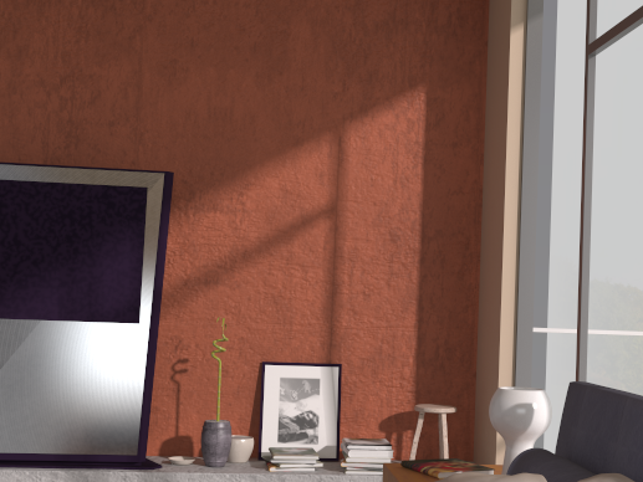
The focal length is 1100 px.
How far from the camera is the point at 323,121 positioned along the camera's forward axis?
21.4 ft

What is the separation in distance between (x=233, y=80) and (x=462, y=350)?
6.84ft

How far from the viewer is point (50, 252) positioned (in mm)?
5954

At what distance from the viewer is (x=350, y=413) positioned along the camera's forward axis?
6.44 metres

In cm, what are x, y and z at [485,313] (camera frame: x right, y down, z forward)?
(95, 42, 633)

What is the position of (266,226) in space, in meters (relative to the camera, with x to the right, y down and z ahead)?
(-0.31, -0.08, 6.46)

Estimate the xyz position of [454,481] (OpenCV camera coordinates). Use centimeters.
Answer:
(33, 60, 275)

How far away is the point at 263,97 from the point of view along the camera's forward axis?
6.50 meters

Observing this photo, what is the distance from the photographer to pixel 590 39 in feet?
16.5

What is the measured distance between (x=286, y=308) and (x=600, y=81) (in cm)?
1859

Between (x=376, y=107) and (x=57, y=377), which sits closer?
(x=57, y=377)

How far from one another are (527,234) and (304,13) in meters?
1.89

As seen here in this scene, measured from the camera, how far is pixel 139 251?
599 cm

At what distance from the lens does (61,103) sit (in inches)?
253

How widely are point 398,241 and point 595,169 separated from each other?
58.6 ft

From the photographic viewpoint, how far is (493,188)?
628 centimetres

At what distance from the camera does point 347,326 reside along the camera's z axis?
6463 mm

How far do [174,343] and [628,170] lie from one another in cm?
1830

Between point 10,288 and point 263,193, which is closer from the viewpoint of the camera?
point 10,288

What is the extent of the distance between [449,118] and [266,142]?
1098 millimetres

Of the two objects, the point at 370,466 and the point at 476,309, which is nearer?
the point at 370,466
